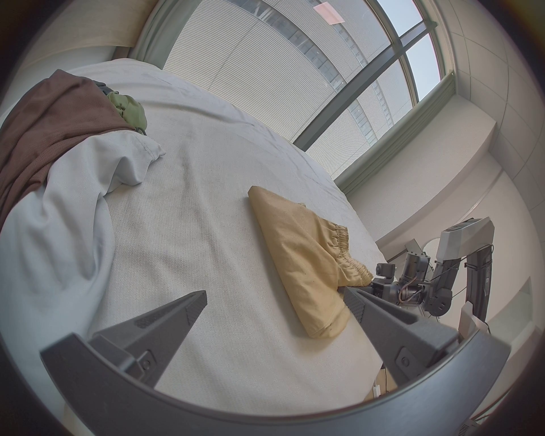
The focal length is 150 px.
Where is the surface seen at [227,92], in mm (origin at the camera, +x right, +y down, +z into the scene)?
(-322, -931, 853)

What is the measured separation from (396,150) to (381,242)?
127.1 centimetres

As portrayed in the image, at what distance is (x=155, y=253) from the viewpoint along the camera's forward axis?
0.125 meters

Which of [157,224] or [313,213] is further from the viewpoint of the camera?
[313,213]

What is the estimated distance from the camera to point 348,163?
1.692 meters

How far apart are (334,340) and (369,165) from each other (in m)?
2.015

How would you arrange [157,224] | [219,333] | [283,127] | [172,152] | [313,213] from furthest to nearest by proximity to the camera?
1. [283,127]
2. [313,213]
3. [172,152]
4. [157,224]
5. [219,333]

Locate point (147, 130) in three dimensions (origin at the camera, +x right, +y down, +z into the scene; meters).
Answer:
(-0.243, -0.172, 0.206)

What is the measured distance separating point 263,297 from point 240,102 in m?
1.276

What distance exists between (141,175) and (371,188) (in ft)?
7.429

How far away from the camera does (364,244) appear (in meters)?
0.646

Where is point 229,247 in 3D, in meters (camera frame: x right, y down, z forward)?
(-0.056, 0.040, 0.192)

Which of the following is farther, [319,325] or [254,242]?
[254,242]

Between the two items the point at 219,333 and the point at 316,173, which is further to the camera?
the point at 316,173

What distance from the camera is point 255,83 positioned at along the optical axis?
0.869m

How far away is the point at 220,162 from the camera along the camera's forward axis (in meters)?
0.299

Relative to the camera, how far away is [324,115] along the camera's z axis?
1.186m

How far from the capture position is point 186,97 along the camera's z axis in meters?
0.408

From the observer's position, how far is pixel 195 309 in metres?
0.075

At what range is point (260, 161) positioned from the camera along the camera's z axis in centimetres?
44.3

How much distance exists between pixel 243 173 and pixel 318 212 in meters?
0.287

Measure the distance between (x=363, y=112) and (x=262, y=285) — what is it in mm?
1837

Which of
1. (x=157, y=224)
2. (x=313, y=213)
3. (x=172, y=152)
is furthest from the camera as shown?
(x=313, y=213)
